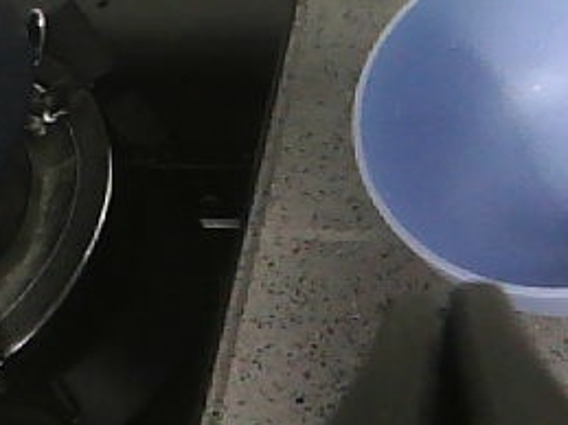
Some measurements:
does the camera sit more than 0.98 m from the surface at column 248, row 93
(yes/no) No.
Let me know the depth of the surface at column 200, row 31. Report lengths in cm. Approx. 52.2 cm.
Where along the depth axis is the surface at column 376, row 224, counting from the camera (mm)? Approx. 449 mm.
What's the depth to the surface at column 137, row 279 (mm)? Approx. 469 mm.
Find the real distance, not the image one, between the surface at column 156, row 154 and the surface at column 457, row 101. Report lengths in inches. Approx. 5.6 in.
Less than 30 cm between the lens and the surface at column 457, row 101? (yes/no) No.
